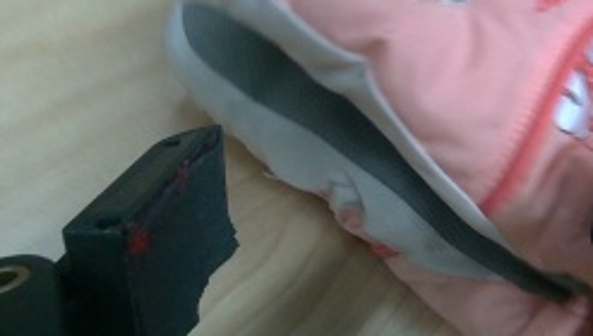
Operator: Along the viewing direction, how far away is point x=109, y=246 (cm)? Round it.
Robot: around 7 cm
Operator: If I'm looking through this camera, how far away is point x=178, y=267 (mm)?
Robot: around 83 mm
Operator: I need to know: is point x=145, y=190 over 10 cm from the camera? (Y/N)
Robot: N
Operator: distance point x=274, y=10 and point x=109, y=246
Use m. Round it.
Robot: around 0.06 m
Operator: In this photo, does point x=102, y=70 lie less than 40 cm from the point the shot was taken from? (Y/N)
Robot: Y
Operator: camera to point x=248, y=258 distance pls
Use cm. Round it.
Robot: around 15 cm
